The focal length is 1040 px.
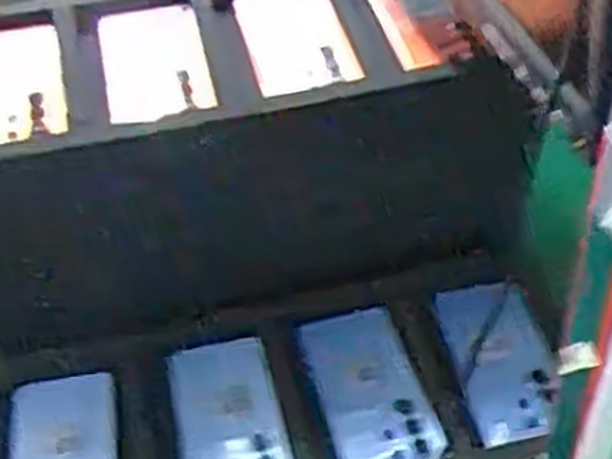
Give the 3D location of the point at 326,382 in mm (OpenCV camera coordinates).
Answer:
(16, 123, 830)

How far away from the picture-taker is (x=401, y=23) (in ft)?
2.87

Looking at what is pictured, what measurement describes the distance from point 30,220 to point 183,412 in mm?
188

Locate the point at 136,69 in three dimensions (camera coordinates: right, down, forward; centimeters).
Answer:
(-14.9, -14.0, 93.7)

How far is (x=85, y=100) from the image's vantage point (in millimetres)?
959

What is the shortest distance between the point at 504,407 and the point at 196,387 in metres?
0.25

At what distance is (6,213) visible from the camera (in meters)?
0.80

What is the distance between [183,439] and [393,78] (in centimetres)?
32.5

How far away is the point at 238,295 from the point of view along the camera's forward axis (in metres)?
0.89

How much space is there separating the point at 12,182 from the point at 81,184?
4.9cm

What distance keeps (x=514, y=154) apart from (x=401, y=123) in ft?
0.32

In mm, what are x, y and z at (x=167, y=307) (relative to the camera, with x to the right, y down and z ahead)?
(-116, 66, 879)

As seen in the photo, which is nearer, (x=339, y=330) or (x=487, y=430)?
(x=487, y=430)

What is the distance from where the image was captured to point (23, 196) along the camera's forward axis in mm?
789

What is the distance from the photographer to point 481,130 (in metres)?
0.82

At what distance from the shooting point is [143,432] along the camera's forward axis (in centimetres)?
80.9

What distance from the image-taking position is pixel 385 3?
0.88 metres

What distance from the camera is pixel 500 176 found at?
2.768 ft

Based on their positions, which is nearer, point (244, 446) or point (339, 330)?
point (244, 446)

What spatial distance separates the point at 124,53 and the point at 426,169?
29.0cm
